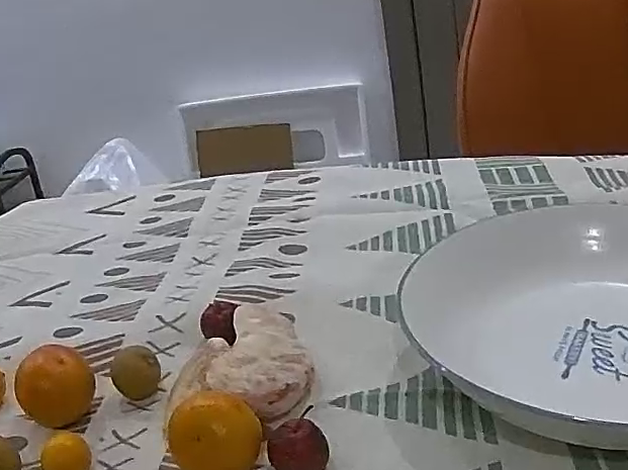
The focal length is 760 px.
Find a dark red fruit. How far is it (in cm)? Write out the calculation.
Position in the image: (297, 451)
Edge pixels: (268, 455), (328, 443)
Size in pixels = √((328 − 268)² + (455 − 443)²) = 61 px
Real size ≈ 2.5 cm
Distance from the camera = focal length × real size ÷ size in pixels = 760 × 2.5 ÷ 61 = 31.1 cm
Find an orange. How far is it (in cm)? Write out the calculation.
Position in the image: (213, 433)
Edge pixels: (167, 437), (262, 437)
Size in pixels = 262 − 167 = 95 px
Real size ≈ 4.0 cm
Distance from the camera = focal length × real size ÷ size in pixels = 760 × 4.0 ÷ 95 = 32.0 cm
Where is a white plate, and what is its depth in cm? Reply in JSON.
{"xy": [596, 323], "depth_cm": 36.4}
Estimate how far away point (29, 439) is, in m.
0.375
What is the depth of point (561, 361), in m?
0.344
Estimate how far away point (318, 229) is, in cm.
52.3
